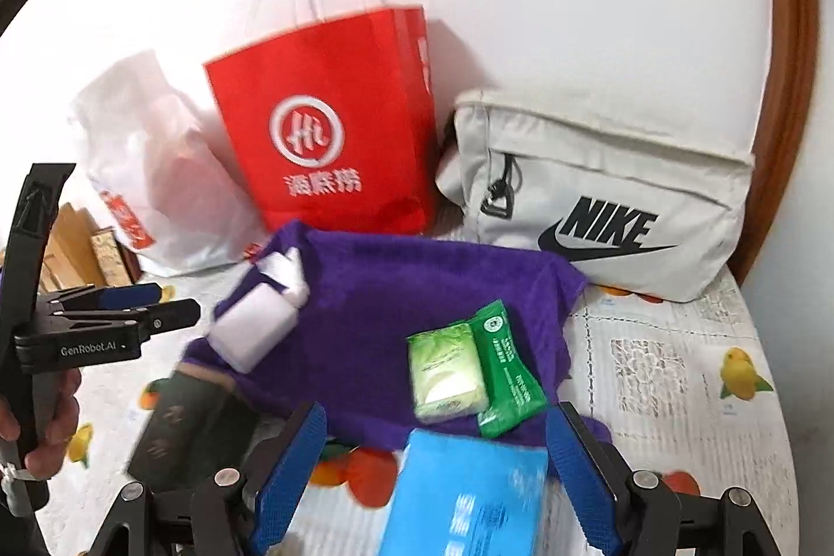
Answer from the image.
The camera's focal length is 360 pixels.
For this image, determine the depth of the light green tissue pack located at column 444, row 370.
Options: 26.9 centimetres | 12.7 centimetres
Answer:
26.9 centimetres
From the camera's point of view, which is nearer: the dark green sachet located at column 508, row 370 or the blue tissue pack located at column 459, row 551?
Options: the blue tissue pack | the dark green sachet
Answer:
the blue tissue pack
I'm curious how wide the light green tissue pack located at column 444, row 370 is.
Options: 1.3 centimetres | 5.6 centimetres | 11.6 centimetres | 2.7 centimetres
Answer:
5.6 centimetres
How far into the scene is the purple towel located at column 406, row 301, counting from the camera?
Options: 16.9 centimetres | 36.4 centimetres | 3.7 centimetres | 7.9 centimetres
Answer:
36.4 centimetres
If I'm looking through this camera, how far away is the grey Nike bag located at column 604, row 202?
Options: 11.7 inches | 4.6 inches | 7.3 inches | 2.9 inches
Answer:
11.7 inches
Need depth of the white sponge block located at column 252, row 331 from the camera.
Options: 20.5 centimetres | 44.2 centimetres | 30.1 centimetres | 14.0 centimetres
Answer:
30.1 centimetres
